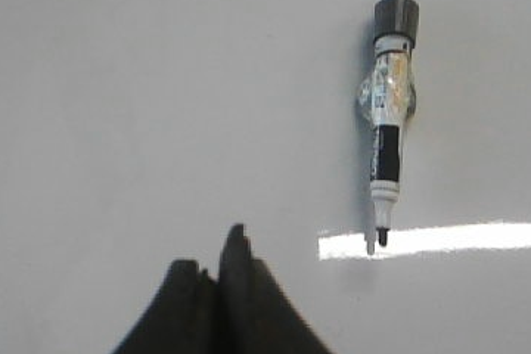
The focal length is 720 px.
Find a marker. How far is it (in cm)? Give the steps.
Pixel: (388, 96)
Edges: (361, 111), (411, 113)
Size in pixels = √((411 − 361)² + (113 − 111)²) = 50 px
Real size ≈ 2.5 cm
Distance = focal length × real size / size in pixels = 720 × 2.5 / 50 = 36.0 cm
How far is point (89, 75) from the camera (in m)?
0.403
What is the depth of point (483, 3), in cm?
39.3
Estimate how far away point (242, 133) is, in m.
0.388
